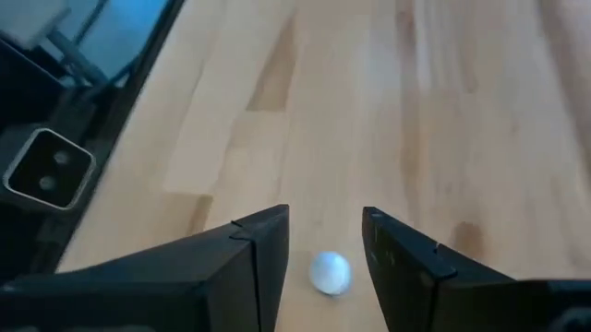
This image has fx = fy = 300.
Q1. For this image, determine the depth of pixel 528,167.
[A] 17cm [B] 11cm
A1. [A]

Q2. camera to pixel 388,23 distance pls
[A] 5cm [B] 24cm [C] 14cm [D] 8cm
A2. [B]

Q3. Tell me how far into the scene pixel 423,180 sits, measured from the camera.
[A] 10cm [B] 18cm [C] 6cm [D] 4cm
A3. [B]

